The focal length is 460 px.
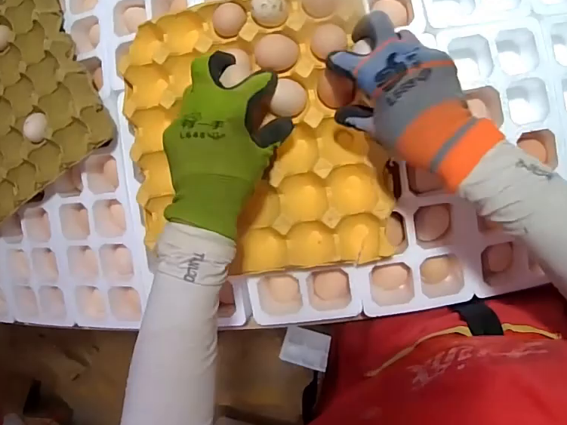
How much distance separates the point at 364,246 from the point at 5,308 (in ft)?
1.81

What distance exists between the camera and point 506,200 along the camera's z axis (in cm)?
30.8

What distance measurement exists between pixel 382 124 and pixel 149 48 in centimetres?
28.8

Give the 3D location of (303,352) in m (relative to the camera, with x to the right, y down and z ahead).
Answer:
(0.062, 0.430, 1.376)

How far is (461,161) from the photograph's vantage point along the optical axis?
317 mm

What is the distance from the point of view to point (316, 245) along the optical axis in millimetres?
493

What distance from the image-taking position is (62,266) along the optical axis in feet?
1.91

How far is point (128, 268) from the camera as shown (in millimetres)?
585

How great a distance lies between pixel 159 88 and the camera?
0.49 meters

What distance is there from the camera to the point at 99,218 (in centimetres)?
57.4

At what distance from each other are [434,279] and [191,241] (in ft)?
1.01

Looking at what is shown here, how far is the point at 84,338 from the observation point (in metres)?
1.54

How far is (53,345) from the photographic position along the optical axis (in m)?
1.56

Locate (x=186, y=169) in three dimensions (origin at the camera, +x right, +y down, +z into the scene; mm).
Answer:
(-81, -36, 381)

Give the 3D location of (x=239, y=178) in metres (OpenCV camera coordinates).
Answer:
(-0.037, -0.028, 0.383)
